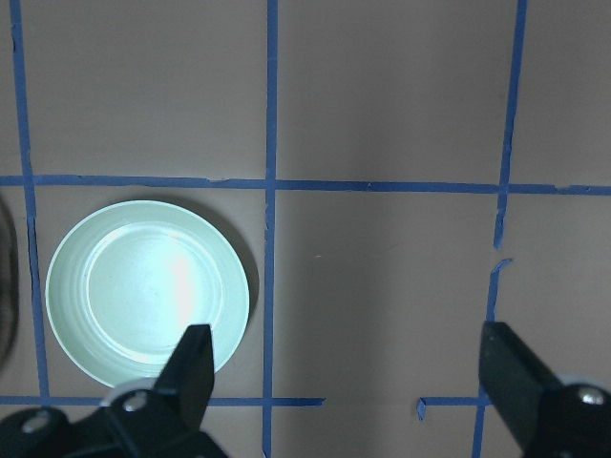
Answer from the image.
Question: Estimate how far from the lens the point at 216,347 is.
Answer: It's roughly 453 millimeters from the lens.

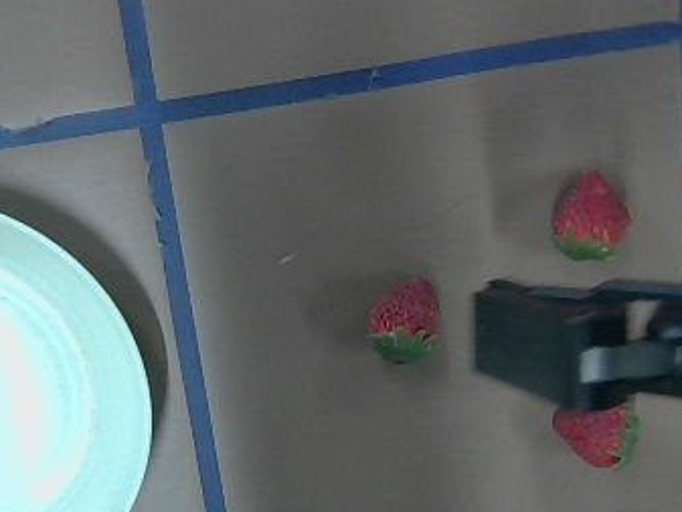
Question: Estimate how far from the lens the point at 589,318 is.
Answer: It's roughly 253 millimeters from the lens.

